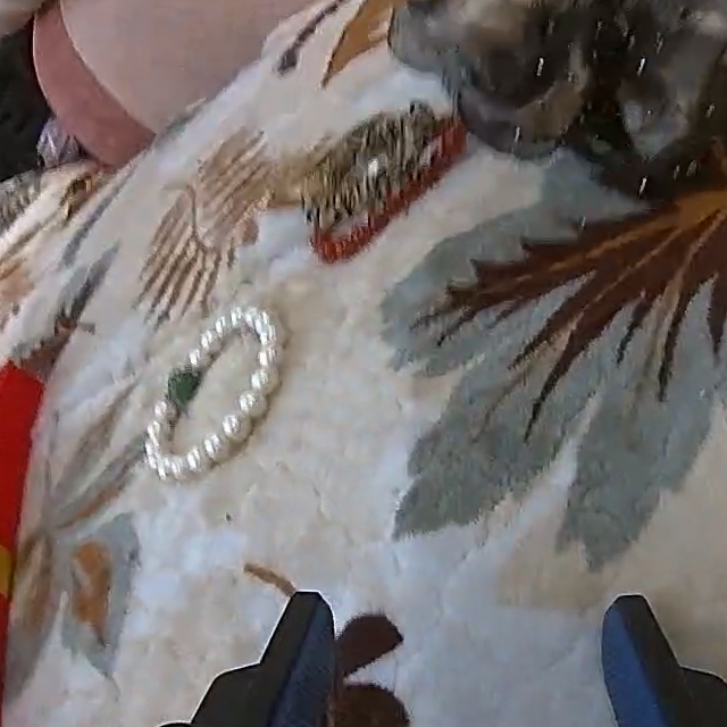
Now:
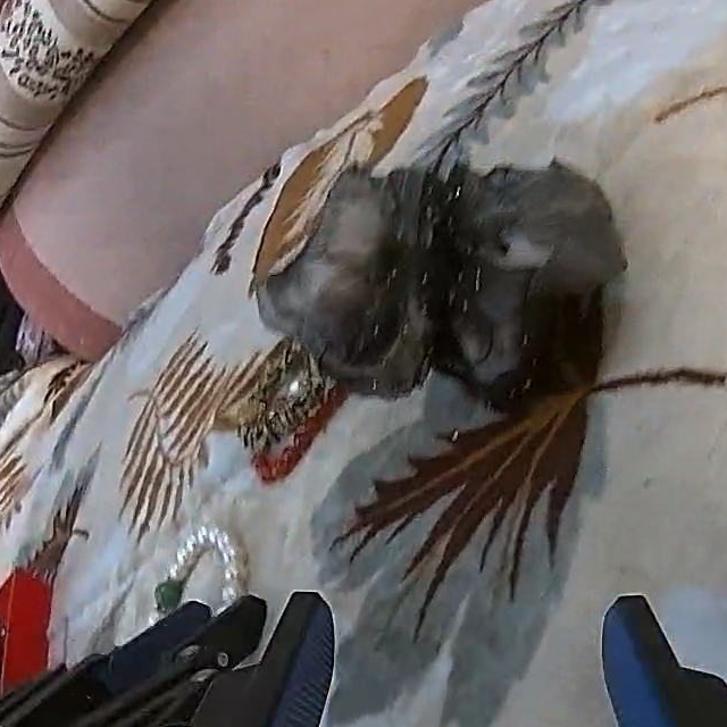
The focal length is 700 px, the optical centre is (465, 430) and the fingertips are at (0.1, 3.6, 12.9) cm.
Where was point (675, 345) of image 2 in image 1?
out of view
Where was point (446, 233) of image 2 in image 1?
out of view
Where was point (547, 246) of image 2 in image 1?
out of view
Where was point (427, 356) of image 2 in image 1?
[580, 115]
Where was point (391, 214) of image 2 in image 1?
out of view
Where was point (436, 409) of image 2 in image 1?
[559, 194]
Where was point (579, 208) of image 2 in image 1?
out of view
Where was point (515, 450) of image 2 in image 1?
[661, 243]
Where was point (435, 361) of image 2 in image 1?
[576, 133]
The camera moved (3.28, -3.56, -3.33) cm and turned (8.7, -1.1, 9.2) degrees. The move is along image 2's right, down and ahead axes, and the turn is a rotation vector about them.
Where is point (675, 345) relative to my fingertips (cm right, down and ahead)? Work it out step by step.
Same point in image 1: out of view, so can't triangulate
Depth by eye: about 17.9 cm
Right of the camera: about 5.6 cm
Down from the camera: about -2.2 cm
Offset = (right, down, depth) - fingertips = (5.6, -2.2, 17.9) - (0.1, 3.6, 12.9) = (5.5, -5.8, 5.0) cm
If I closed now, would that point be between the fingertips? no
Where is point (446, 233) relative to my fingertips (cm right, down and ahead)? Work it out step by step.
Same point in image 1: out of view, so can't triangulate
Depth by eye: about 20.6 cm
Right of the camera: about -0.6 cm
Down from the camera: about -6.0 cm
Offset = (right, down, depth) - fingertips = (-0.6, -6.0, 20.6) - (0.1, 3.6, 12.9) = (-0.7, -9.6, 7.7) cm
If I closed now, would that point be between the fingertips? no
